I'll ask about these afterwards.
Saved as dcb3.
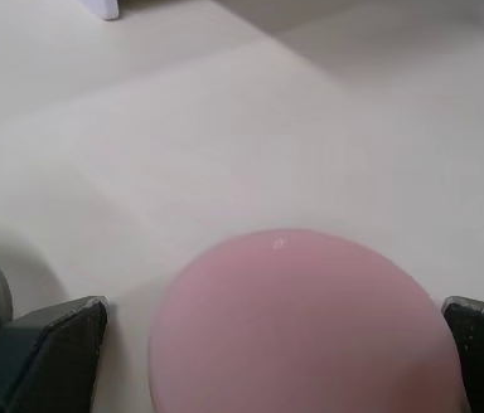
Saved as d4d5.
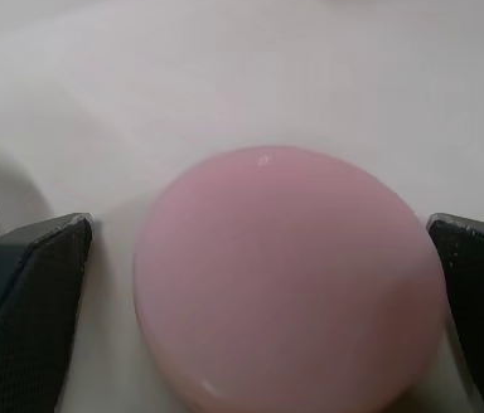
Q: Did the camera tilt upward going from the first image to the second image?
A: no
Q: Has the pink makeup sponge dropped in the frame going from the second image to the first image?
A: yes
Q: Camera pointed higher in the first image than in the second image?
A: yes
